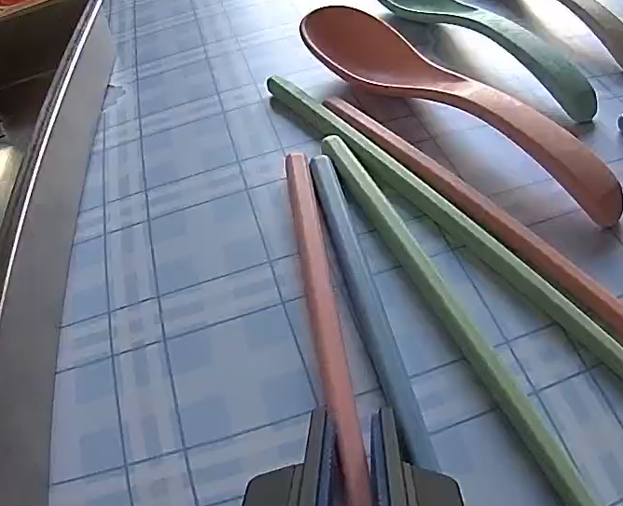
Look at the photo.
extra camera distance point [421, 103] compared to point [2, 500]: 11.4 cm.
extra camera distance point [454, 68] compared to point [88, 342]: 7.1 cm.
extra camera distance point [191, 33] compared to point [415, 483]: 18.9 cm.
point [197, 252] distance from viewpoint: 17.7 cm.
